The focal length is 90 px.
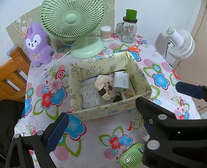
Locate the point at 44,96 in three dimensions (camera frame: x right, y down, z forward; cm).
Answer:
(-24.2, 4.8, 32.6)

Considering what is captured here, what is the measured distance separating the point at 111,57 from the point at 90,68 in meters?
0.075

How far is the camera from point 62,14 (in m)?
0.194

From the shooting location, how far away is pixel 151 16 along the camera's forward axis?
0.491 metres

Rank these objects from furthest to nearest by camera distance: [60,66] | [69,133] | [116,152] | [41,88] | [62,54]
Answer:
1. [62,54]
2. [60,66]
3. [41,88]
4. [69,133]
5. [116,152]

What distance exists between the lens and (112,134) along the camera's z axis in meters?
0.251

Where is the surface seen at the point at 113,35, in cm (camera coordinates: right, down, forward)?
(6.0, -30.5, 52.7)

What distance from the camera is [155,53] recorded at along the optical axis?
434 millimetres

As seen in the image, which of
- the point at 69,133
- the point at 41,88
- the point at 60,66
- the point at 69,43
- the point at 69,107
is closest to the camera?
the point at 69,133

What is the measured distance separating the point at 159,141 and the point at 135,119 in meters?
0.253

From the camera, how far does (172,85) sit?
0.328m

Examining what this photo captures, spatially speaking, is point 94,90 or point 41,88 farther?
point 41,88

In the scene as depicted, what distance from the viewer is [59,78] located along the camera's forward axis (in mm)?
367

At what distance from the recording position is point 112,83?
309mm

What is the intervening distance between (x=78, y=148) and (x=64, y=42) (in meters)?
0.529

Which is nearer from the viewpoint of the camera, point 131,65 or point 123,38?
point 131,65

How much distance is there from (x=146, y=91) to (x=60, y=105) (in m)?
0.283

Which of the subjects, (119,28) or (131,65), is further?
(119,28)

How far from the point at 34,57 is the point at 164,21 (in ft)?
3.188

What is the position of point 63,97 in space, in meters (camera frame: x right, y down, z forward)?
(-0.149, 0.049, 0.321)

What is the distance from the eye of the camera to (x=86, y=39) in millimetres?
411

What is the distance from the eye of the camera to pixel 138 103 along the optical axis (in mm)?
100

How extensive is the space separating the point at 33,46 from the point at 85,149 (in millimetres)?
477
